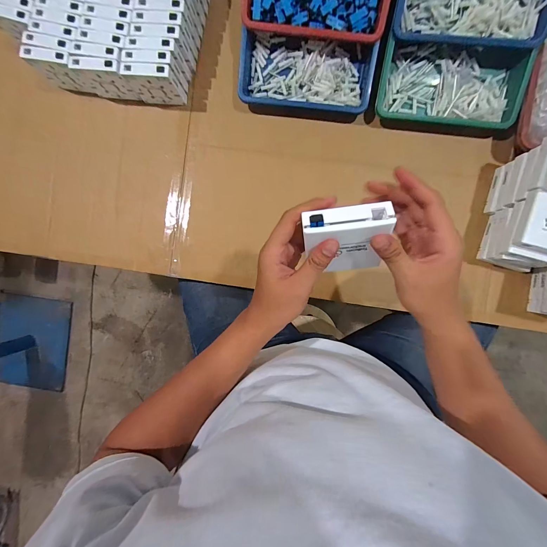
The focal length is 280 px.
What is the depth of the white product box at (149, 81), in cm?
50.9
